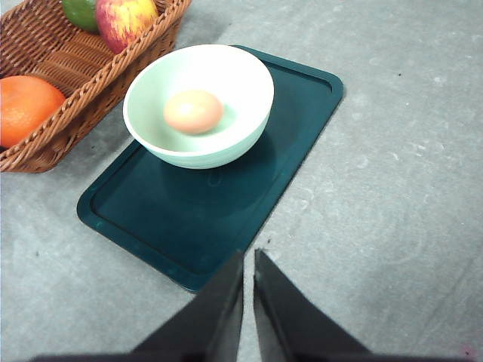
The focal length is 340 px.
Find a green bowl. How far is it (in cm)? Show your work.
Location: (225, 71)
Edges: (133, 82), (265, 126)
Size in pixels = √((265 - 133)² + (126 - 82)²) = 139 px
Actual size ≈ 12.6 cm
Depth = focal length · actual size / size in pixels = 340 · 12.6 / 139 = 30.8 cm
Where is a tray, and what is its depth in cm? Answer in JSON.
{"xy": [183, 220], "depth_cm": 30.1}
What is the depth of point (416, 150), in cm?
32.1
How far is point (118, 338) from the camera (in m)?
0.26
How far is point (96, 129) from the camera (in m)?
0.37
